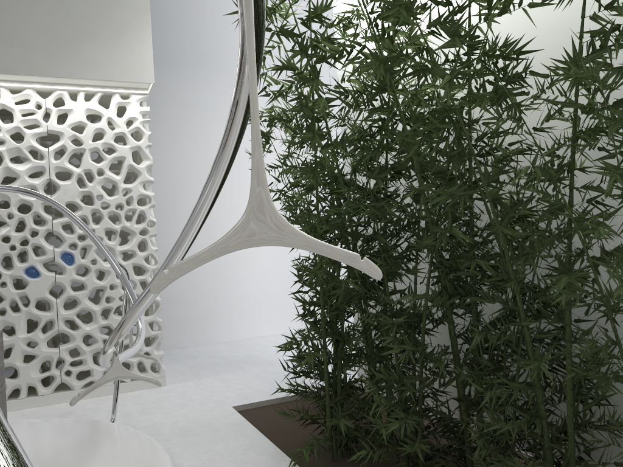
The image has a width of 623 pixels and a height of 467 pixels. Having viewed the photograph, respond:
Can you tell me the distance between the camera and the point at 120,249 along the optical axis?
5.60 m

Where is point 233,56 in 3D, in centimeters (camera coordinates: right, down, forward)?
(-123, -281, 857)

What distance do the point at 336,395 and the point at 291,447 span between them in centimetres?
57

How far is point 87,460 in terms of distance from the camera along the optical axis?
3329 millimetres

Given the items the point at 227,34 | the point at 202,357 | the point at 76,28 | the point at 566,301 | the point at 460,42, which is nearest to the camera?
the point at 566,301

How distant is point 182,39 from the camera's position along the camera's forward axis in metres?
8.25

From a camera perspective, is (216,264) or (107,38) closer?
(107,38)

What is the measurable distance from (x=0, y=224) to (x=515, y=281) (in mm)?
5422

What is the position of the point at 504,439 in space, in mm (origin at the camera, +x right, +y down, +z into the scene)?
(997, 1070, 2794)

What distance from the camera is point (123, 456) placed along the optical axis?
11.0 feet

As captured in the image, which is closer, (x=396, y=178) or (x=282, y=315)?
(x=396, y=178)

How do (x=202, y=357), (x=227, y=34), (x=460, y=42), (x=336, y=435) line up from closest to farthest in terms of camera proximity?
(x=460, y=42) < (x=336, y=435) < (x=202, y=357) < (x=227, y=34)

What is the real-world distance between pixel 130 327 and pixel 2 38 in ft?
12.7

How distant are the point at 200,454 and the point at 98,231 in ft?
9.05

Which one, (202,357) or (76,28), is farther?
(202,357)

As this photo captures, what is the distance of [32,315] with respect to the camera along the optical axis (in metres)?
5.25

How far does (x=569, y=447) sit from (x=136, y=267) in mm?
5386

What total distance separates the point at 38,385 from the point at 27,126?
102 inches

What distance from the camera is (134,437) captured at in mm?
3700

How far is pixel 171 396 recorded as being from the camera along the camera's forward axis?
17.3 ft

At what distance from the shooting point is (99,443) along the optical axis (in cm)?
362

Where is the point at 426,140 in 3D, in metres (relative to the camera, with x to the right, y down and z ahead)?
(0.53, -0.43, 2.47)

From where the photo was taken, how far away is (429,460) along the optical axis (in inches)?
127
